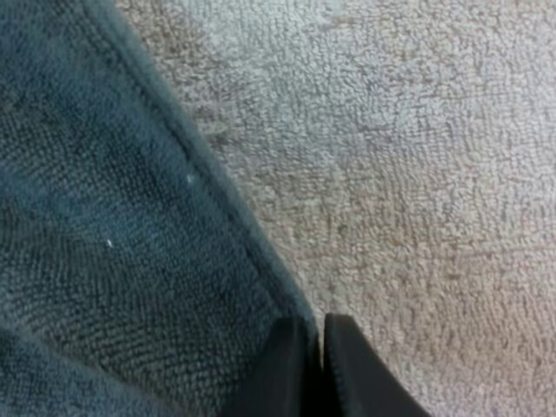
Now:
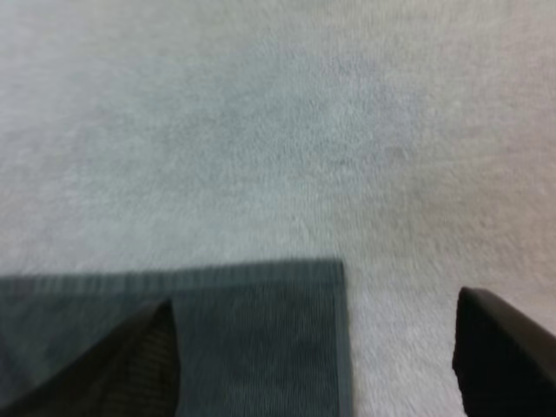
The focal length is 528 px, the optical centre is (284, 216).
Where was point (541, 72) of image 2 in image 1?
out of view
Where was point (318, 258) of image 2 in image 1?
out of view
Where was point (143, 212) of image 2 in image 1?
out of view
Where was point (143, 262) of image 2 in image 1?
out of view
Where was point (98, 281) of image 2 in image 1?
out of view
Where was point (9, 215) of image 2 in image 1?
out of view
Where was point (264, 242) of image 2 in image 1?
out of view
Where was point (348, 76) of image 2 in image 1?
out of view
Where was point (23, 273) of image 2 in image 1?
out of view
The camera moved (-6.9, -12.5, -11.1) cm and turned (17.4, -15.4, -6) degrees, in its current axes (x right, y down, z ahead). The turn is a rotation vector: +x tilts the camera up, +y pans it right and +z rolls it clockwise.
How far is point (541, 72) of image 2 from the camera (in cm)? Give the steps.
Same point in image 1: out of view, so can't triangulate
Depth ≈ 31.4 cm
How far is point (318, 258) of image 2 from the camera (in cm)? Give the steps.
Same point in image 1: out of view, so can't triangulate
Depth ≈ 33.0 cm
